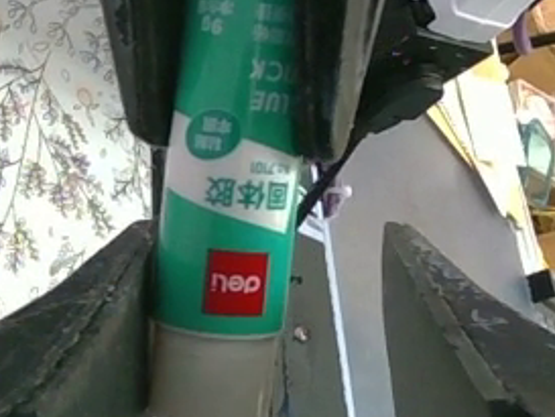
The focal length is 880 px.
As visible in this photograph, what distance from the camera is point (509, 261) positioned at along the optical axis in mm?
856

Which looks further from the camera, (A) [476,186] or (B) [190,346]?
(A) [476,186]

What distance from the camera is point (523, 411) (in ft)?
0.23

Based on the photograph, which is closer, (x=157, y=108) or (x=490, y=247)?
(x=157, y=108)

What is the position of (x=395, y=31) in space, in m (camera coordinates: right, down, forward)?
(0.055, -0.083, 0.404)

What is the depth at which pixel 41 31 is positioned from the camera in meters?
0.40

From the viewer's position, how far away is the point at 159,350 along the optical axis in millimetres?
124

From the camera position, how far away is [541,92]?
329.1 cm

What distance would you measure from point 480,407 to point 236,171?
55mm

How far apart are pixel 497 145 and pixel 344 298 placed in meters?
0.42

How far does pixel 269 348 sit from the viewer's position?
0.417ft

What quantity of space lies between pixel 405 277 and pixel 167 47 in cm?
4.5

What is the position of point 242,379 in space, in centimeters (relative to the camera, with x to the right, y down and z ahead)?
(-0.5, 2.4, 12.4)

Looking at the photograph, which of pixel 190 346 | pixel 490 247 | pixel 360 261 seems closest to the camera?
pixel 190 346

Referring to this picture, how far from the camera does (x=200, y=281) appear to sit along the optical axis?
121mm

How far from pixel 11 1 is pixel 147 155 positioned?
98 millimetres

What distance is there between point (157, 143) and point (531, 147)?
10.133ft

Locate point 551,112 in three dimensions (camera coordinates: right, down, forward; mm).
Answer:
(1044, -366, 3295)

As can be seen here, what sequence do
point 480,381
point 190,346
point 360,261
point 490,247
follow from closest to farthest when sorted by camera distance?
1. point 480,381
2. point 190,346
3. point 360,261
4. point 490,247

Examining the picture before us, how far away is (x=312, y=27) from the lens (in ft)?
0.37

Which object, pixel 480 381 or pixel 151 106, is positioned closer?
pixel 480 381

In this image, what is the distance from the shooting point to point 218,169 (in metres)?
0.12
